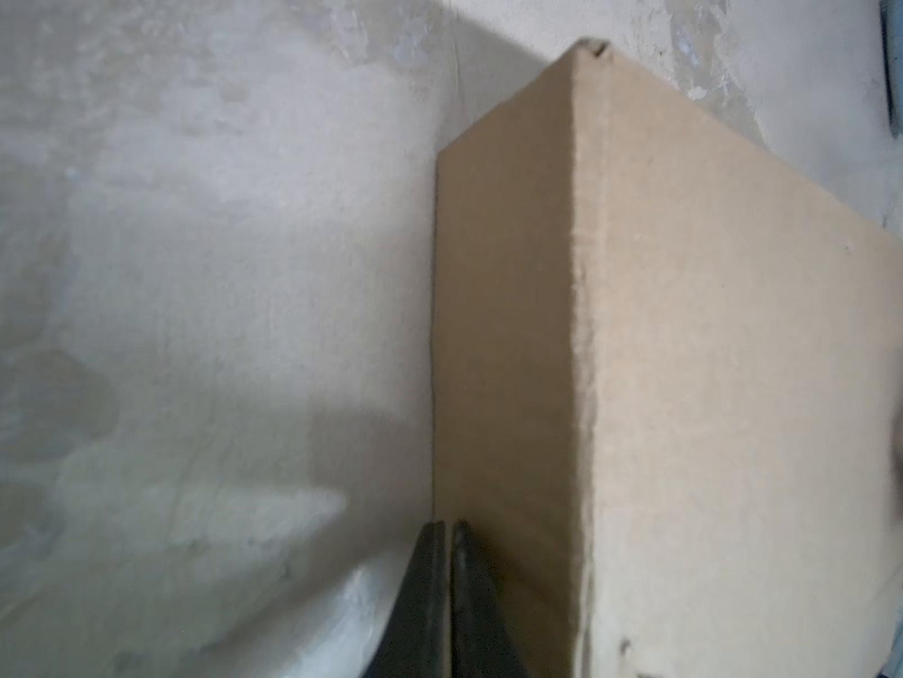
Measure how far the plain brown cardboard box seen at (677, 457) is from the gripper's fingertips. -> about 2.3 in
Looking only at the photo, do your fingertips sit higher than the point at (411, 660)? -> yes
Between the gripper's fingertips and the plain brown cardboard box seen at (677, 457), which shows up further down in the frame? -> the gripper's fingertips
